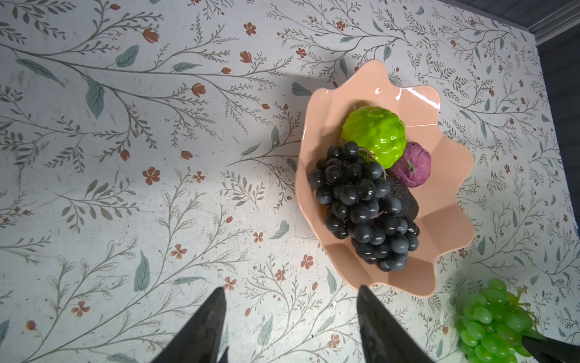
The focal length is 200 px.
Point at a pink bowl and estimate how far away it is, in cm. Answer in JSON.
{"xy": [444, 223], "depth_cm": 26.9}
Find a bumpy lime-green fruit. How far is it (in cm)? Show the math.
Location: (373, 126)
Endpoints: (350, 113), (404, 150)
Span in pixels = sqrt((404 - 350)^2 + (150 - 113)^2) = 65 px
True span ≈ 7.1 cm
Distance from the camera = focal length * true span / span in pixels = 200 * 7.1 / 65 = 21.8 cm
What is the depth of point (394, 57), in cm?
34.8
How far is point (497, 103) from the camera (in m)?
0.423
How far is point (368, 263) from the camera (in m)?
0.231
